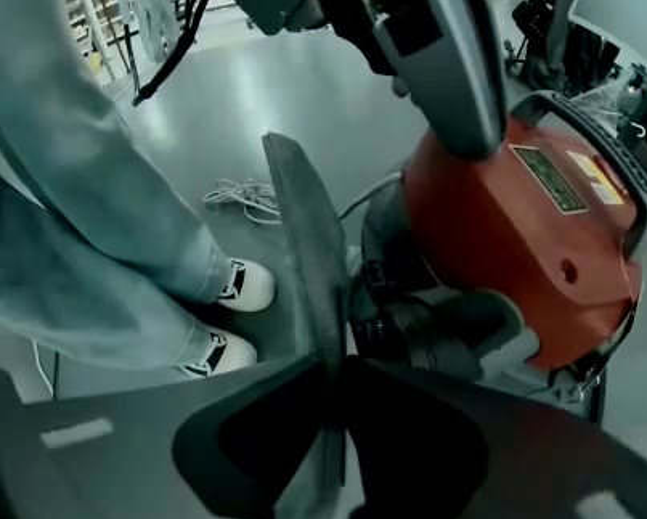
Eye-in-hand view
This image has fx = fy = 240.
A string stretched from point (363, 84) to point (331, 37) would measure 98 centimeters.
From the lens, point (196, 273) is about 44 centimeters away.
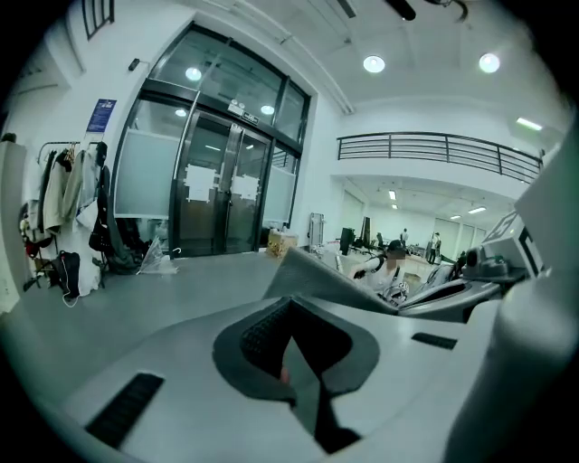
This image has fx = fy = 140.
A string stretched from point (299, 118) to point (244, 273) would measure 393 centimeters.
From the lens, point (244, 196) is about 250 centimeters away.
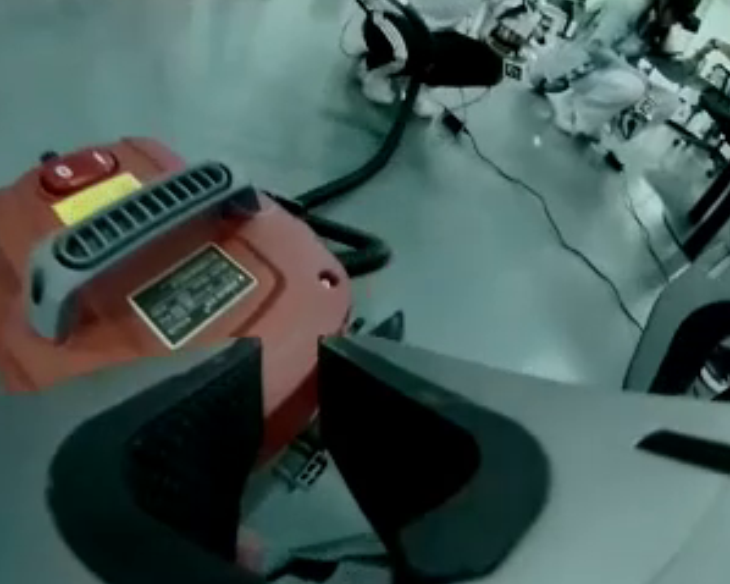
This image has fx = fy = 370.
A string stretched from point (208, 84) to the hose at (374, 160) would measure 66 centimeters.
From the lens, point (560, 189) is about 136 centimeters away.
